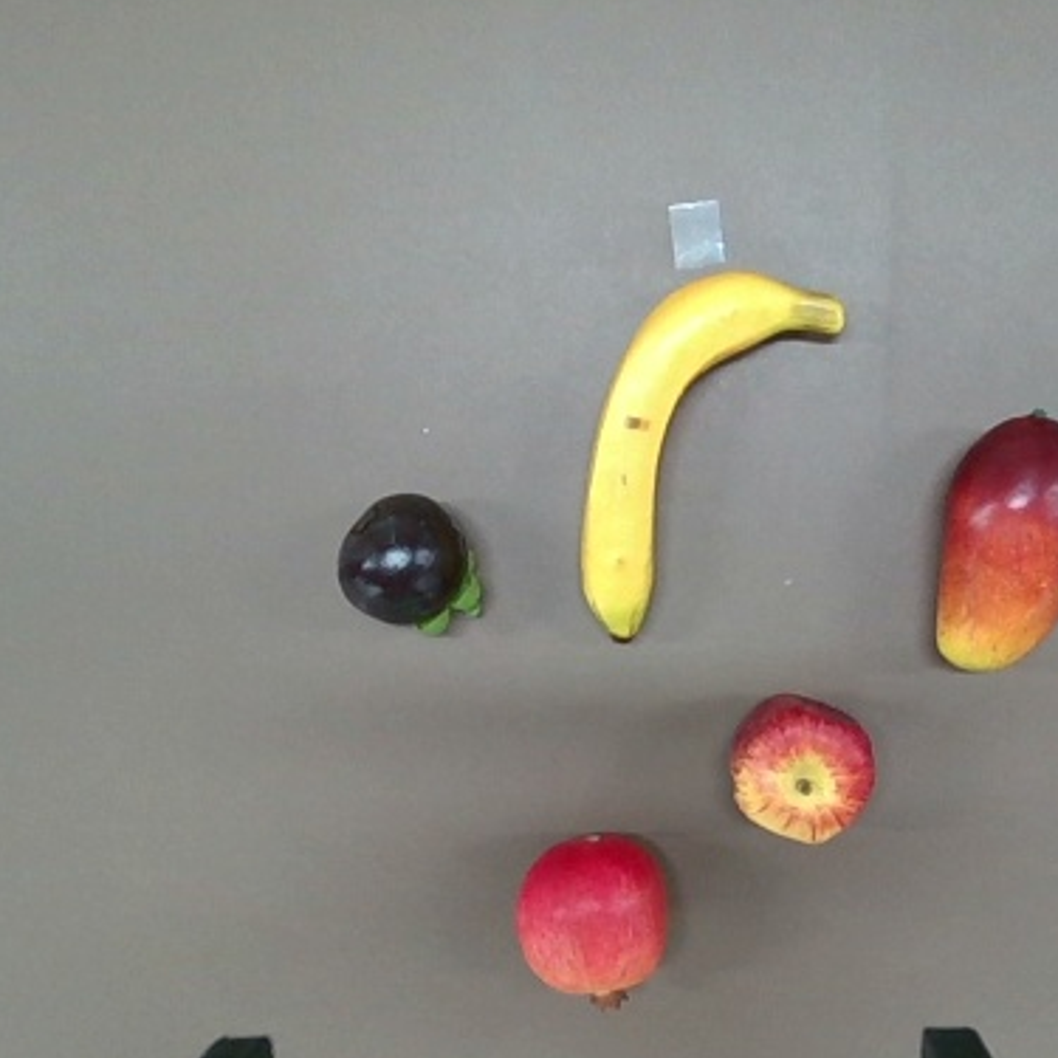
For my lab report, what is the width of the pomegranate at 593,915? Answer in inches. about 2.9 in
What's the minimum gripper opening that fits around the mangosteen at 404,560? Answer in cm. about 5.8 cm
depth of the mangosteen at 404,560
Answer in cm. about 50.4 cm
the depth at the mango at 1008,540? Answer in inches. about 19.3 in
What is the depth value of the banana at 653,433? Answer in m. about 0.506 m
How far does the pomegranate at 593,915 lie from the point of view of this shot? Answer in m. about 0.520 m
